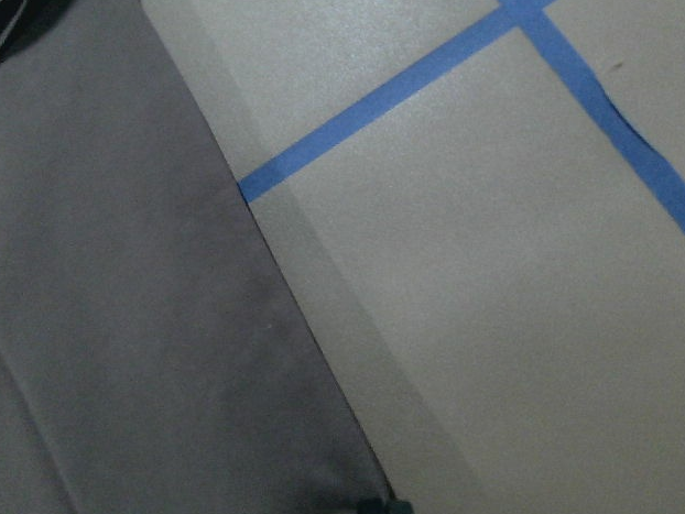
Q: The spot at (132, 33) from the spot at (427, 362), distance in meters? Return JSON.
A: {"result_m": 0.183}
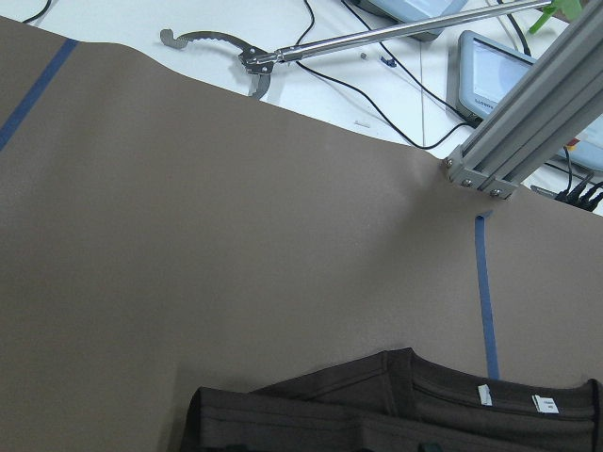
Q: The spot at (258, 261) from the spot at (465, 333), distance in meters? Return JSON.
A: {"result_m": 0.176}
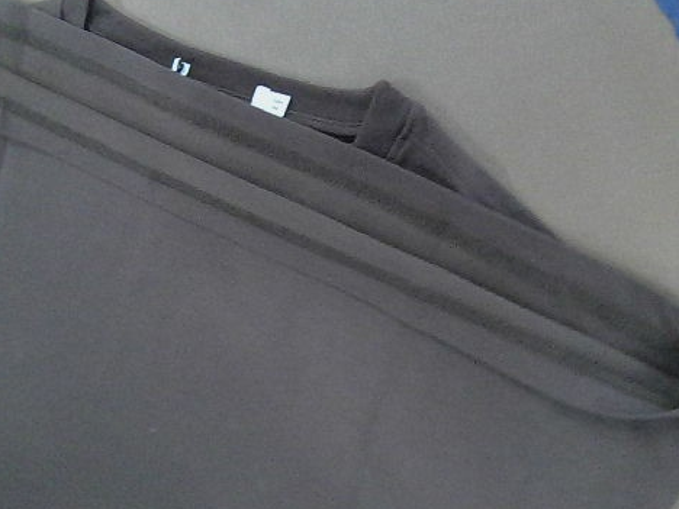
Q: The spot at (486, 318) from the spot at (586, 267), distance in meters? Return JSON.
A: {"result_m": 0.048}
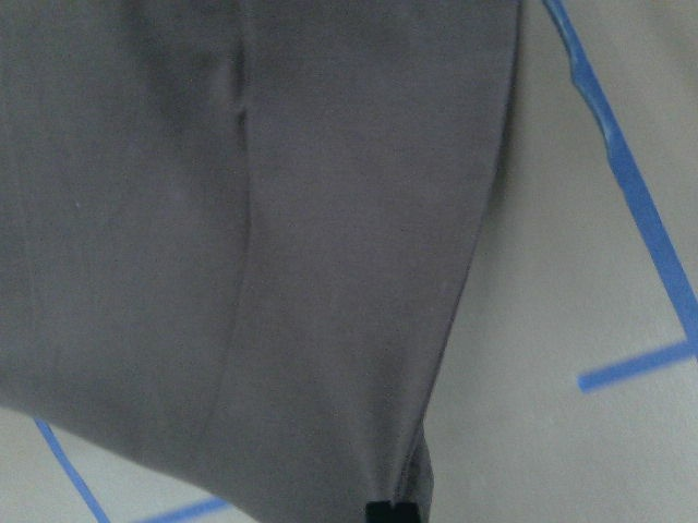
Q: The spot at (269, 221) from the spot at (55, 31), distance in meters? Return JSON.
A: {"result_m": 0.157}
